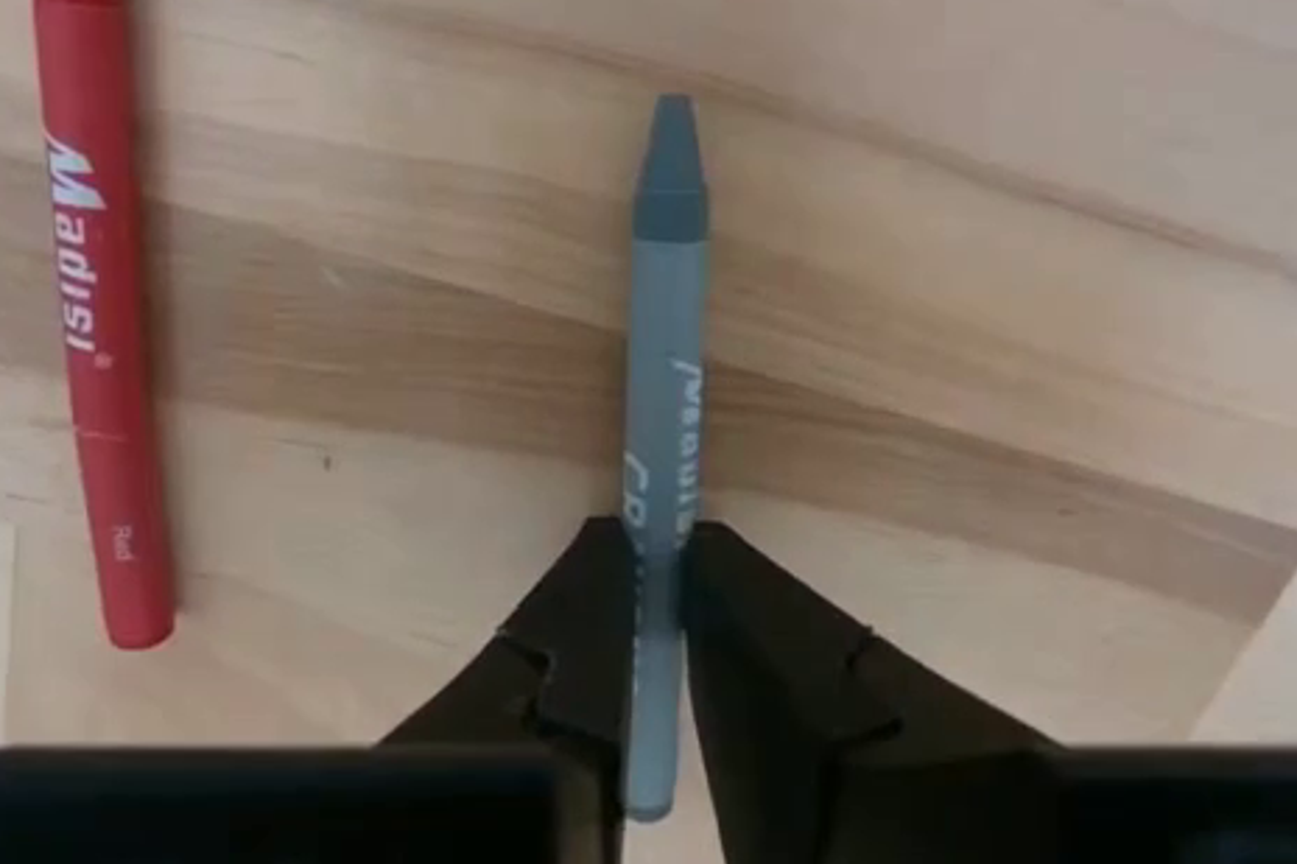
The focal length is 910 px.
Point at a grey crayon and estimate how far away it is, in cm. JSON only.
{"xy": [658, 367], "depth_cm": 9.3}
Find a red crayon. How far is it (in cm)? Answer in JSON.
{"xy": [93, 258], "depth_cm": 9.4}
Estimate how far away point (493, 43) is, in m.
0.089
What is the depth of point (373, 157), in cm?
9.3
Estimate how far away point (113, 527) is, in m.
0.104
